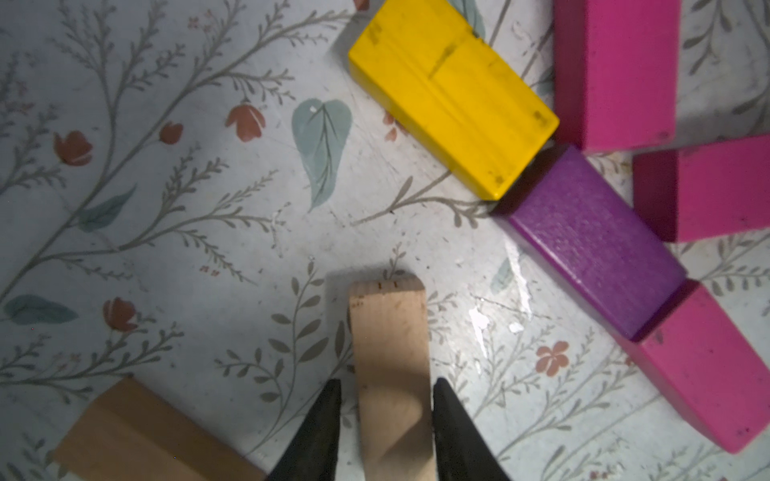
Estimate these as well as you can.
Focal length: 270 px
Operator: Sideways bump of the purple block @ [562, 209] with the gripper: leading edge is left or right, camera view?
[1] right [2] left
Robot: 1
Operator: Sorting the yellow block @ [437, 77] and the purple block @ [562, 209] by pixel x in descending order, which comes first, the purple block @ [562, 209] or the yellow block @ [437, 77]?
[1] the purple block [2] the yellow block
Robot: 1
